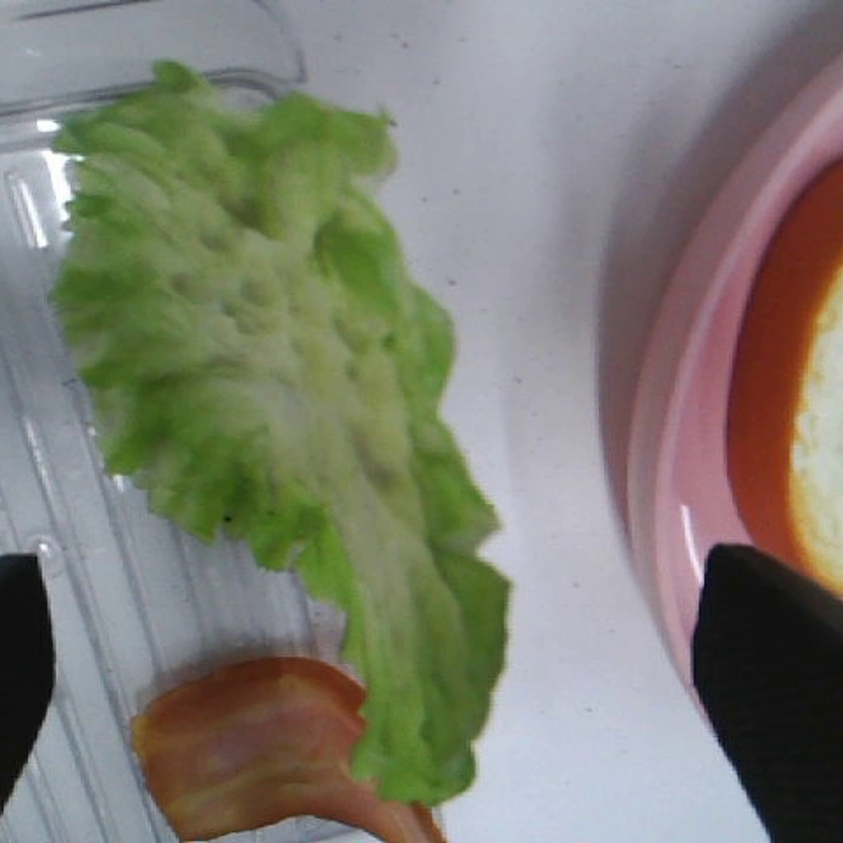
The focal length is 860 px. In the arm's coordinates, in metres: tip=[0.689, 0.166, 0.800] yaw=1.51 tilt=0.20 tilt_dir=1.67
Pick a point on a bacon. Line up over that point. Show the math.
Bacon: pixel (262, 764)
Spot straight below the gripper: (372, 610)
Offset right in the picture ≈ -0.010 m
Offset up in the picture ≈ -0.080 m
Picture right, in the arm's axes = (cos(yaw), sin(yaw)) = (cos(1.51), sin(1.51)) = (0.061, 0.998)
Picture up, in the arm's axes = (-sin(yaw), cos(yaw)) = (-0.998, 0.061)
Move = offset right × picture right + offset up × picture up = -0.010 × (0.061, 0.998) + (-0.080) × (-0.998, 0.061) = (0.079, -0.015) m
Goal = tip + move = (0.689, 0.166) + (0.079, -0.015) = (0.768, 0.151) m
Length of the move = √(0.079² + (-0.015)²) = 0.080 m
Lined up before the move (within 0.02 m)? 0.080 ≥ 0.02, so no
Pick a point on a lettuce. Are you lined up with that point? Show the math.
Lettuce: pixel (280, 455)
Spot straight below the gripper: (372, 610)
Offset right in the picture ≈ -0.007 m
Offset up in the picture ≈ 0.003 m
Picture right, in the arm's axes = (cos(yaw), sin(yaw)) = (cos(1.51), sin(1.51)) = (0.061, 0.998)
Picture up, in the arm's axes = (-sin(yaw), cos(yaw)) = (-0.998, 0.061)
Move = offset right × picture right + offset up × picture up = -0.007 × (0.061, 0.998) + 0.003 × (-0.998, 0.061) = (-0.003, -0.007) m
Goal = tip + move = (0.689, 0.166) + (-0.003, -0.007) = (0.686, 0.159) m
Length of the move = √((-0.003)² + (-0.007)²) = 0.008 m
Lined up (within 0.02 m)? 0.008 < 0.02, so yes
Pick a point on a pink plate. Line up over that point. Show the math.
Pink plate: pixel (677, 510)
Spot straight below the gripper: (372, 610)
Offset right in the picture ≈ 0.079 m
Offset up in the picture ≈ -0.017 m (as if seen from straight overhead; perspective puts the point's pixel above the landing spot)
Picture right, in the arm's axes = (cos(yaw), sin(yaw)) = (cos(1.51), sin(1.51)) = (0.061, 0.998)
Picture up, in the arm's axes = (-sin(yaw), cos(yaw)) = (-0.998, 0.061)
Move = offset right × picture right + offset up × picture up = 0.079 × (0.061, 0.998) + (-0.017) × (-0.998, 0.061) = (0.022, 0.078) m
Goal = tip + move = (0.689, 0.166) + (0.022, 0.078) = (0.711, 0.244) m
Length of the move = √(0.022² + 0.078²) = 0.081 m
Lined up before the move (within 0.02 m)? 0.081 ≥ 0.02, so no
